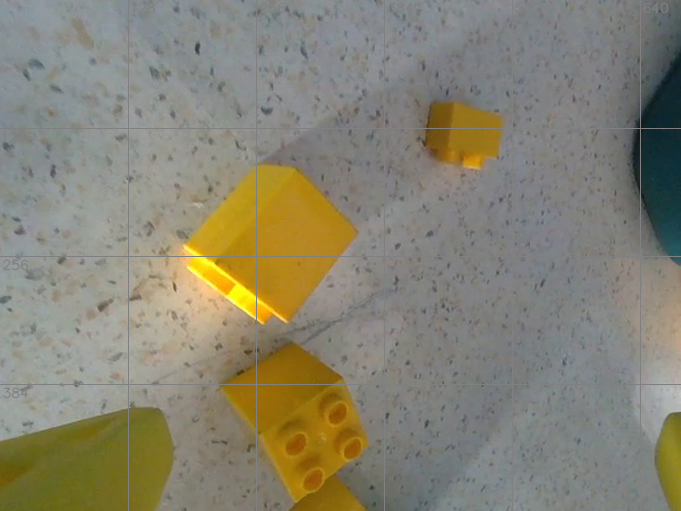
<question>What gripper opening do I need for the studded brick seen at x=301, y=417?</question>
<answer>1.2 inches</answer>
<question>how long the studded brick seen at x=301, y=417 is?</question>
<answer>1.9 inches</answer>
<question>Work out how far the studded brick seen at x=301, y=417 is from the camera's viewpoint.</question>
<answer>6.2 inches</answer>
